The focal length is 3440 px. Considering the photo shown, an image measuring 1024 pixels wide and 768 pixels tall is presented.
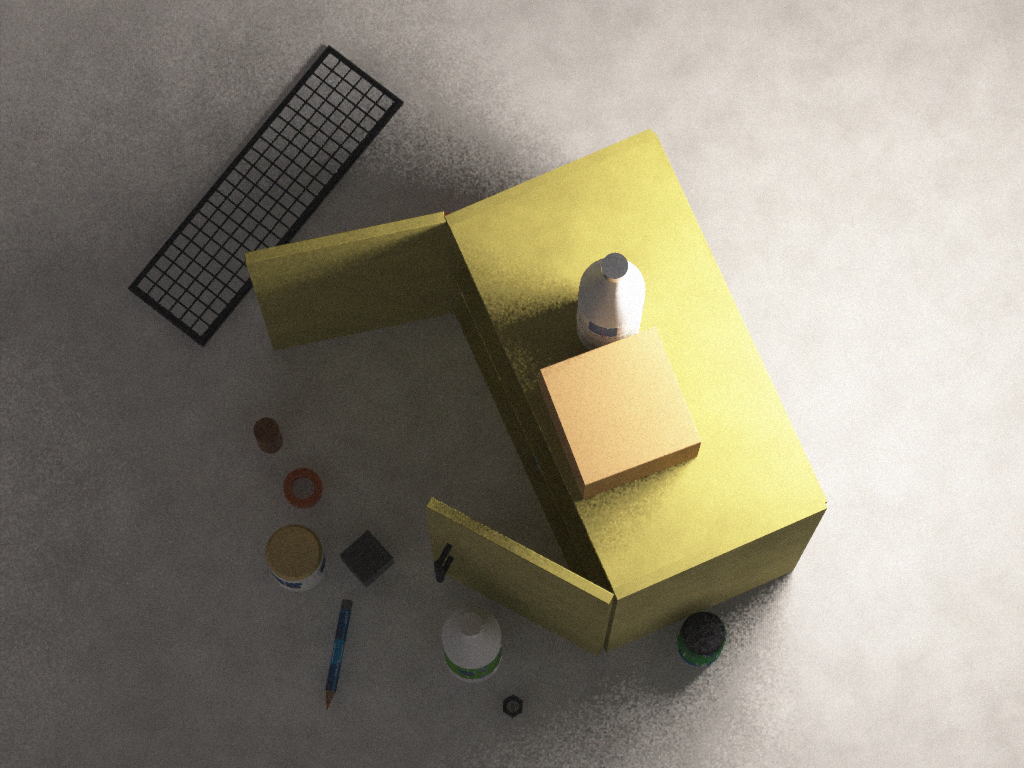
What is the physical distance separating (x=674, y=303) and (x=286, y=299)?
53.3 cm

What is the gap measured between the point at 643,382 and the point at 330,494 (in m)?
0.72

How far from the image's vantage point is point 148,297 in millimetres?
4629

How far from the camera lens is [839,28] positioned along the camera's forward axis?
471.9 centimetres

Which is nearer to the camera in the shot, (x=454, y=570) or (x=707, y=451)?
(x=707, y=451)

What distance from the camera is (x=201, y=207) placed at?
4.65m

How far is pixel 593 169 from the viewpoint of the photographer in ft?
13.65

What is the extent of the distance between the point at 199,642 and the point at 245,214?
0.58m

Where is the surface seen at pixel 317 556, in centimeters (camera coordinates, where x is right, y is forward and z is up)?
(-25.2, 446.1, -22.4)

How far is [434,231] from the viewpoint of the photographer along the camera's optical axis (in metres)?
4.18

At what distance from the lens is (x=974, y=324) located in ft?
15.21

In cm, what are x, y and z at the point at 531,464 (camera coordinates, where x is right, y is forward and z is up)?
(2.6, 458.3, -10.7)

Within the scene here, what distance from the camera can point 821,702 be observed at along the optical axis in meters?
4.53

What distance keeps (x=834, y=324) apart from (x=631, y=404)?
27.84 inches

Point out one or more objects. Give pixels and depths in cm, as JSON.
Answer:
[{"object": "keyboard", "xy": [265, 194], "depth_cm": 465.8}, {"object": "bottle", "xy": [609, 301], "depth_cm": 390.0}]

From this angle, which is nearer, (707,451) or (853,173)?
(707,451)

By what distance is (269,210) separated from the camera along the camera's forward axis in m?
4.65
